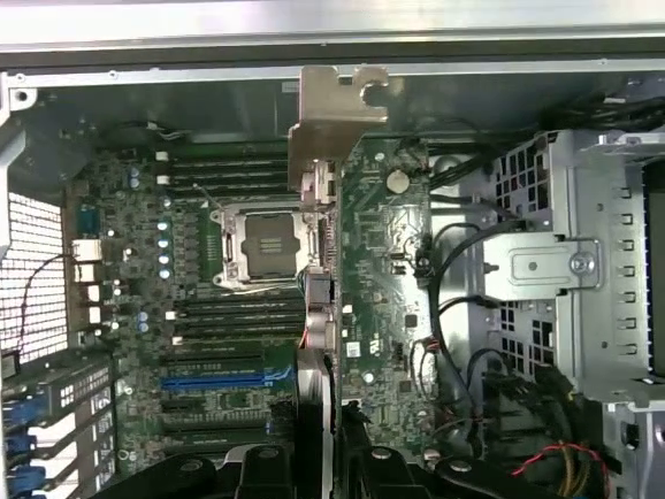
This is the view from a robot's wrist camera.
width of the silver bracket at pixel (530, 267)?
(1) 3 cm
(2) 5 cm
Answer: 2
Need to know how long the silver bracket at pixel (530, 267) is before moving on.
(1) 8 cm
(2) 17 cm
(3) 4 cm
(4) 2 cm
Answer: 1
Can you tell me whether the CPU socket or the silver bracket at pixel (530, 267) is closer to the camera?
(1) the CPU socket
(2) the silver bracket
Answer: 2
